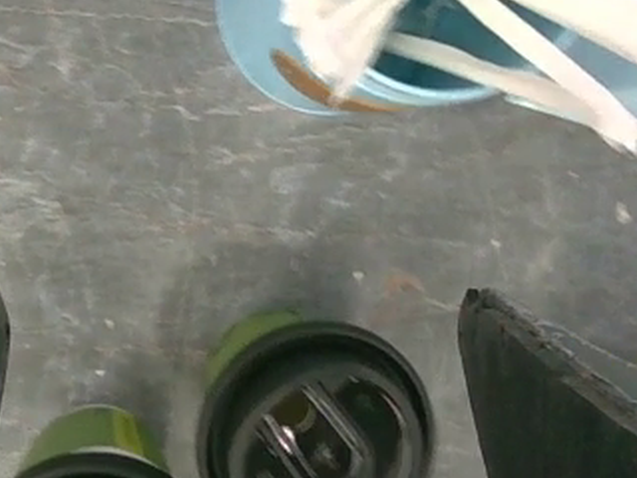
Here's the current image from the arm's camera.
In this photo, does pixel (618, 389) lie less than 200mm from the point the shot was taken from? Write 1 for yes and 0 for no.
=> 1
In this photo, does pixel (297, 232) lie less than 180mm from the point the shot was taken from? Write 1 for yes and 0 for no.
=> 0
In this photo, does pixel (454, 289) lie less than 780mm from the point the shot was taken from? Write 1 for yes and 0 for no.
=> 1
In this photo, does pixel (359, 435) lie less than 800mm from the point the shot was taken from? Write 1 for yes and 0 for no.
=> 1
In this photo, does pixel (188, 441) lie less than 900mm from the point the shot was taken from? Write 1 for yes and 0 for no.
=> 1
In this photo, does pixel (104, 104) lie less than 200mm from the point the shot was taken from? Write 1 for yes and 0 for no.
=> 0
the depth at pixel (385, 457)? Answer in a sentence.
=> Pixel (385, 457) sits about 314mm away.
